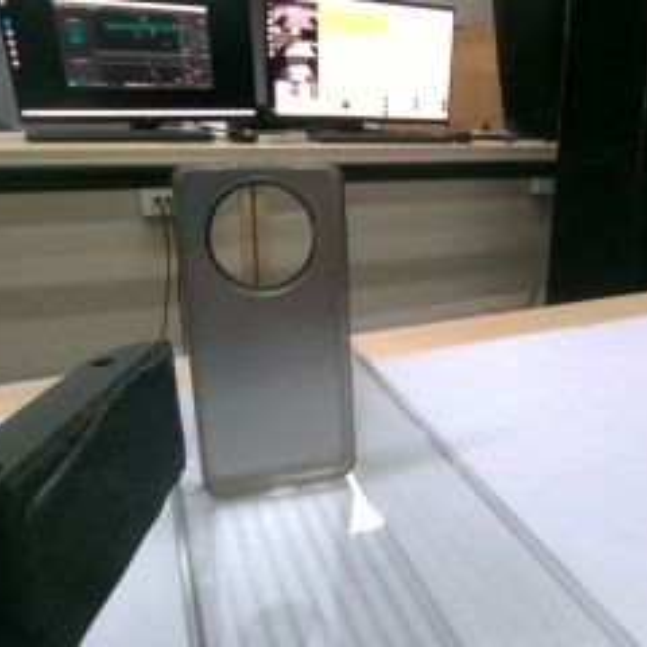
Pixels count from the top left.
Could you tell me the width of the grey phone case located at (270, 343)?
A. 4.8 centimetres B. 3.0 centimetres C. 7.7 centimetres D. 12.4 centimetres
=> C. 7.7 centimetres
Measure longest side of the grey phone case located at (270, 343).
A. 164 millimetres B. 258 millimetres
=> A. 164 millimetres
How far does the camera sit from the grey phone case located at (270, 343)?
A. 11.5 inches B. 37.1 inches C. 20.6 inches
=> A. 11.5 inches
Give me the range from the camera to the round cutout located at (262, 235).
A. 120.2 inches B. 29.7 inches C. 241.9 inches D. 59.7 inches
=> D. 59.7 inches
